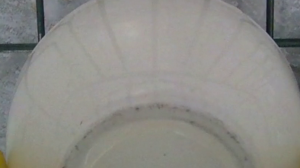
camera-to-cream bowl @ column 155, row 99 distance (meters): 0.072
tool-frame up/down offset to the cream bowl @ column 155, row 99 (meters; positive means down): -0.031
